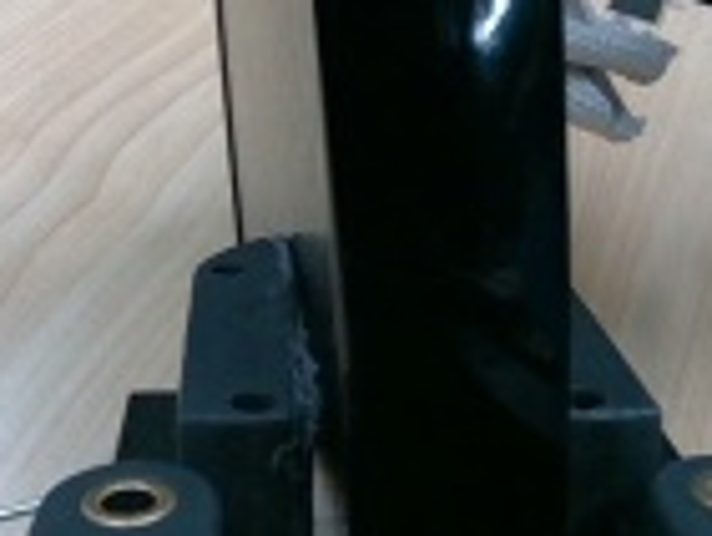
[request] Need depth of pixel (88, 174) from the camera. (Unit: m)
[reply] 0.314 metres
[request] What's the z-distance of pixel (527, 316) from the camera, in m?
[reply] 0.071 metres
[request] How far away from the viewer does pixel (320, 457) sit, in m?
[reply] 0.086 metres
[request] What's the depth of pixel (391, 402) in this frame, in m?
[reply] 0.071 metres
